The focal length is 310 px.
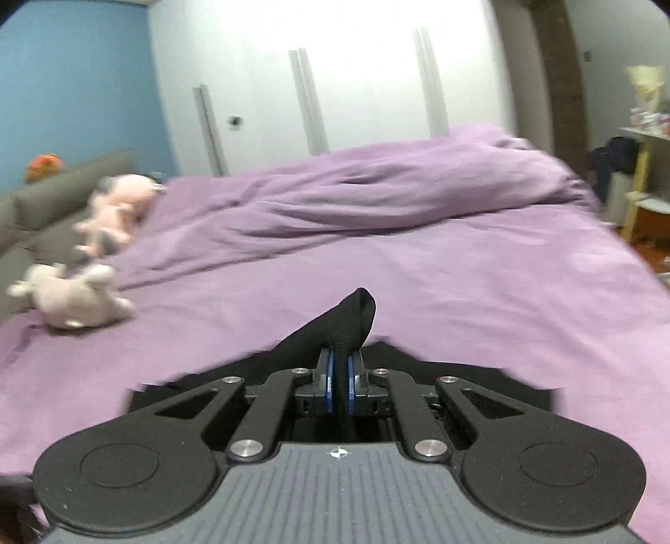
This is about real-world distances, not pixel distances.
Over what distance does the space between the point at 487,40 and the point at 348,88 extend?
0.96 meters

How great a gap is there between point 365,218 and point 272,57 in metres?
1.70

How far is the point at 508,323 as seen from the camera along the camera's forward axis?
338 millimetres

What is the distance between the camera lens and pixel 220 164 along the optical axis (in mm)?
2082

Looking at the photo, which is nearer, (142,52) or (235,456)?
(235,456)

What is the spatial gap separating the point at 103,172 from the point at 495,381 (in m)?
1.88

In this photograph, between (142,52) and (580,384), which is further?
(142,52)

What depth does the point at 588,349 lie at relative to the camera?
25.8 centimetres

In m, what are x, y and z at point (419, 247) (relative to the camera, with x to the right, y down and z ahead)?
(0.156, -0.072, 0.591)

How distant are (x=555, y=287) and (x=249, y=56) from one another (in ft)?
7.21

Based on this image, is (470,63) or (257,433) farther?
(470,63)

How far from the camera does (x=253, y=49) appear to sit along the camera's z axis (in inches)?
63.37

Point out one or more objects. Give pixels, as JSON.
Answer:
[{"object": "black garment", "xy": [348, 327]}]

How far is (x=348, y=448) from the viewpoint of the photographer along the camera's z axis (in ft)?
0.19

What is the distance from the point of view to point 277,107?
181.1 centimetres

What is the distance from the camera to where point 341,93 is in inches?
66.89

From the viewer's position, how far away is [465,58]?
4.629 ft

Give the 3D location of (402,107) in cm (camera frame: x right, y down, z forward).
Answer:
(38.8, -108.2, 167.4)
